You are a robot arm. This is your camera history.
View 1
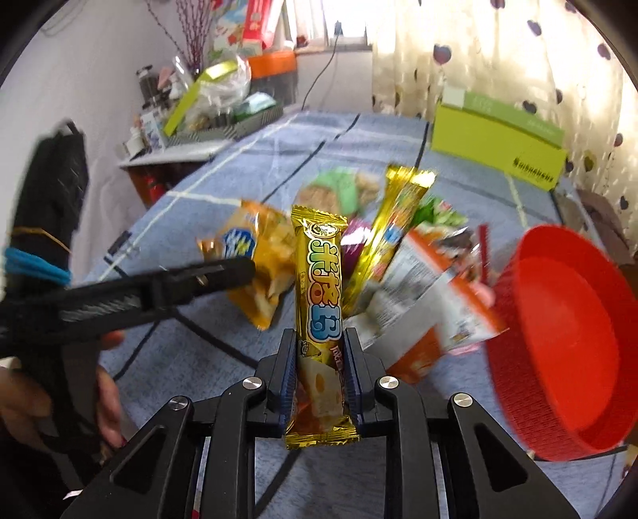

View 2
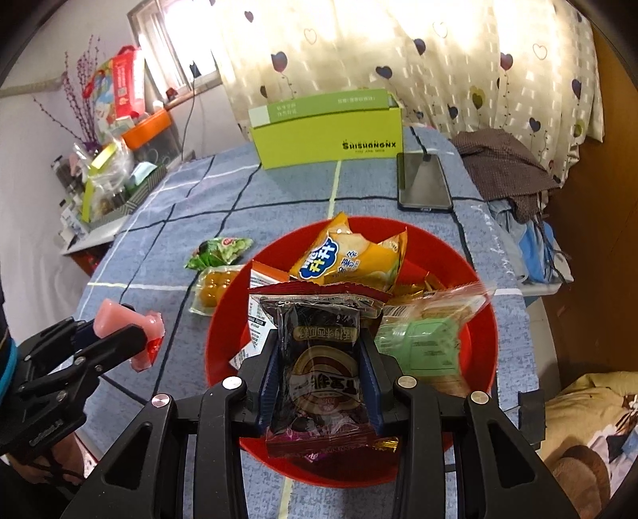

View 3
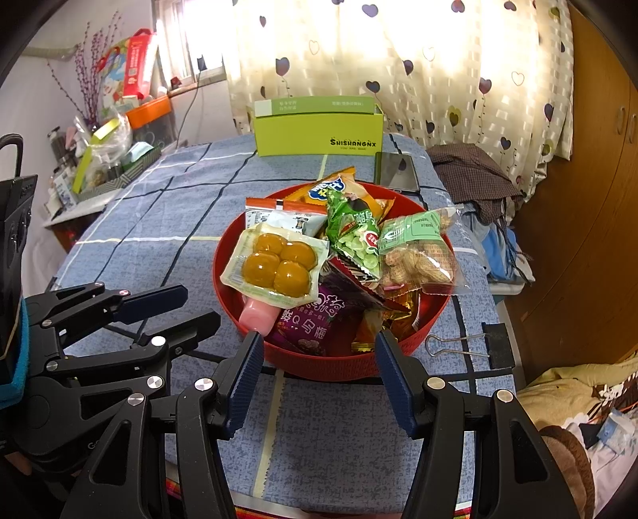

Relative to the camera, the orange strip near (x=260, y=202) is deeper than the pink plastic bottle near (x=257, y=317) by 0.070 m.
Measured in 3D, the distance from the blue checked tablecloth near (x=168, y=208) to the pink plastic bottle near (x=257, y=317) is 0.347 m.
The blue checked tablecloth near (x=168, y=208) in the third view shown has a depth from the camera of 0.377 m.
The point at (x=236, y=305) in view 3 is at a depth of 0.205 m.
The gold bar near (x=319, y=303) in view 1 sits 0.117 m from the camera.
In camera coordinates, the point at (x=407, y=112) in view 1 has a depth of 0.575 m.
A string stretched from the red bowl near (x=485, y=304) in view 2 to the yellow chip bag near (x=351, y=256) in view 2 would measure 0.100 m.
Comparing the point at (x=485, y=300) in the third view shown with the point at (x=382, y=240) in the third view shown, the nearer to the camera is the point at (x=382, y=240) in the third view shown.
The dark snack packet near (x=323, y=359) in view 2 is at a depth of 0.104 m.
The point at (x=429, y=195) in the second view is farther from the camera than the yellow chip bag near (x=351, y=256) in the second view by 0.115 m.
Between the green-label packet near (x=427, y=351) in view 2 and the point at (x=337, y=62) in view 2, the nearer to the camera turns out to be the green-label packet near (x=427, y=351) in view 2.
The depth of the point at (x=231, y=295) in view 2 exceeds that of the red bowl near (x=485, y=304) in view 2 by 0.092 m.
